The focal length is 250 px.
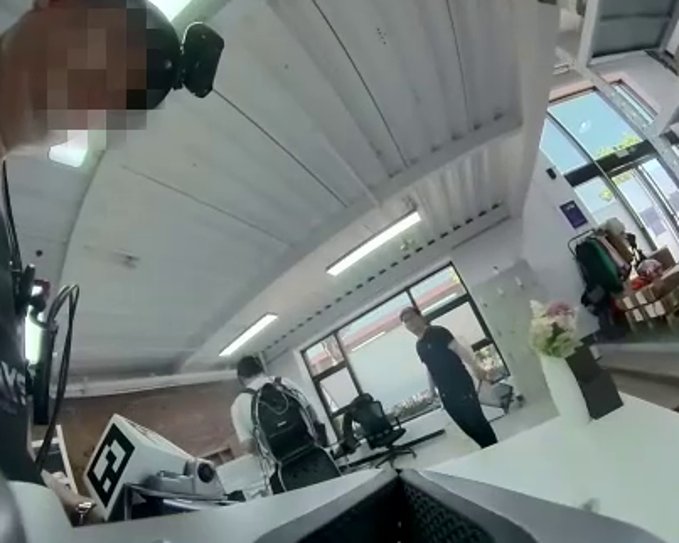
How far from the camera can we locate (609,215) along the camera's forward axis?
2953 millimetres

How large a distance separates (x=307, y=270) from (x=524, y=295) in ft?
9.547

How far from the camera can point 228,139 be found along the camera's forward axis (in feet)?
5.688

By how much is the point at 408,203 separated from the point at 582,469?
3021 millimetres

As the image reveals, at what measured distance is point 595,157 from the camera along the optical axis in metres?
3.294

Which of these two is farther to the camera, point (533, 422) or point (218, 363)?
point (218, 363)

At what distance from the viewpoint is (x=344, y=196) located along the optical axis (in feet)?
8.492

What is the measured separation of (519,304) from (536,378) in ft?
3.394

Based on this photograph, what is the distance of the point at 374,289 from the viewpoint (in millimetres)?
4301

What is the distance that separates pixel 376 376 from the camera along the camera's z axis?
4.173m

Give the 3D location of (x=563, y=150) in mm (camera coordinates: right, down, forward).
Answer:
(3868, -2551, 3632)

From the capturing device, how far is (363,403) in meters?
3.597

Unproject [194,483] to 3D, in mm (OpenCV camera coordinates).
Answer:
(-133, 161, 159)

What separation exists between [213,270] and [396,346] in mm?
2987

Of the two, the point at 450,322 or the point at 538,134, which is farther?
the point at 450,322

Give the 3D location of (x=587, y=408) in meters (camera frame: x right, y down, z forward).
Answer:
(0.559, 0.283, 0.349)

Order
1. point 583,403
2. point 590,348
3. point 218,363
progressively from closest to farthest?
point 583,403, point 590,348, point 218,363

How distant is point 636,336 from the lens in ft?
5.284

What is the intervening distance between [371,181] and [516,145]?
1621 mm

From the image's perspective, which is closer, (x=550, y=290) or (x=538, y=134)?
(x=538, y=134)

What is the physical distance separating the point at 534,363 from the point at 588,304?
116.9cm

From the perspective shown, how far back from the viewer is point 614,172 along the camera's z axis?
305.1 centimetres

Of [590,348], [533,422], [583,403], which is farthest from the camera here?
[590,348]
